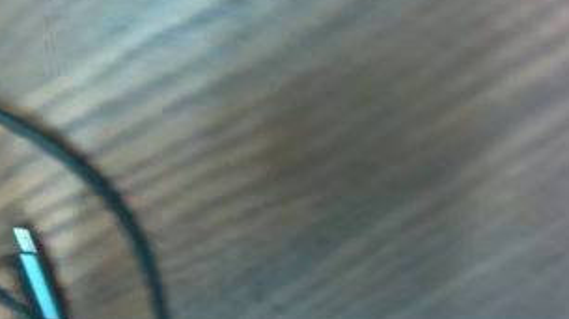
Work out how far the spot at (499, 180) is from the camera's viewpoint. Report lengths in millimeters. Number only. 165
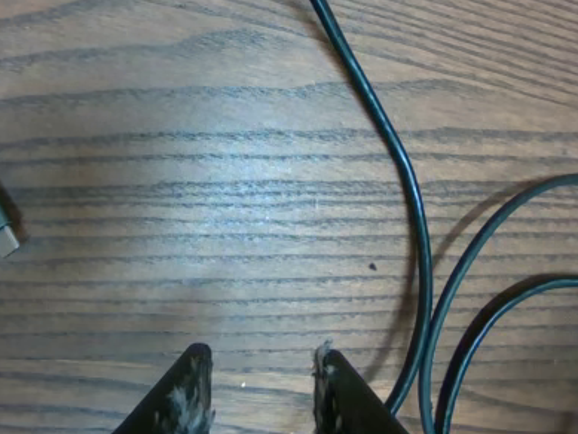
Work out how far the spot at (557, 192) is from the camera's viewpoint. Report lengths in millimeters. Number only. 209
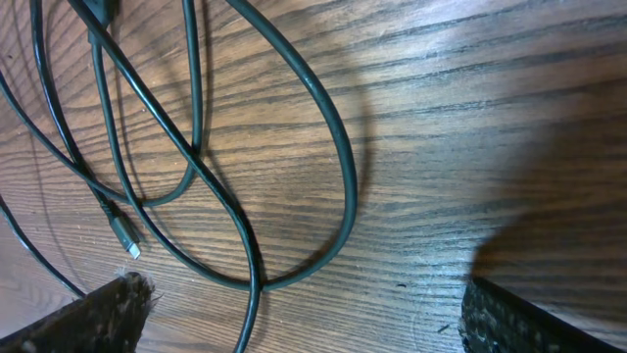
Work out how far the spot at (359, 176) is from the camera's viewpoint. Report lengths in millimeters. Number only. 109
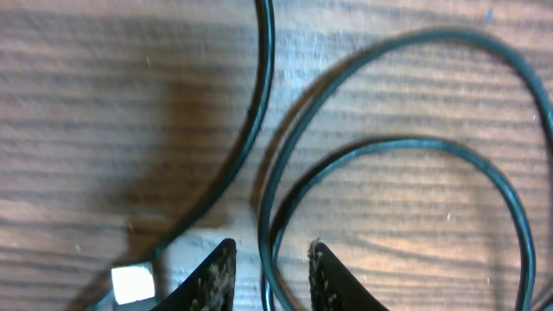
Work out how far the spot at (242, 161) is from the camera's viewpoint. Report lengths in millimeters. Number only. 105
